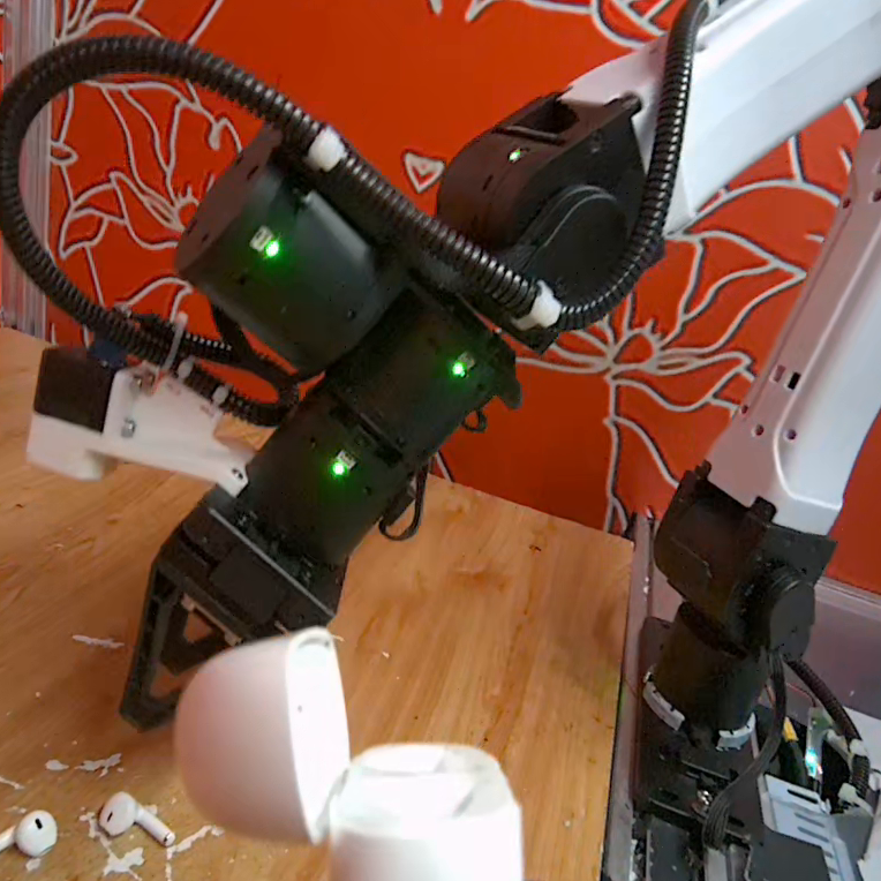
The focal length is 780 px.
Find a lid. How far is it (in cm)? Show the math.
Location: (263, 737)
Edge pixels: (176, 751), (348, 732)
Size in pixels = √((348 - 176)² + (751 - 732)²) = 173 px
Physical size ≈ 1.9 cm
Distance = focal length × physical size / size in pixels = 780 × 1.9 / 173 = 8.6 cm
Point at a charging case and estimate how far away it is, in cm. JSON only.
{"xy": [427, 876], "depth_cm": 7.3}
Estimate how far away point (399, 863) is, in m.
0.07
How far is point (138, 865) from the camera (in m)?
0.33
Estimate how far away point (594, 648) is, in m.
0.55
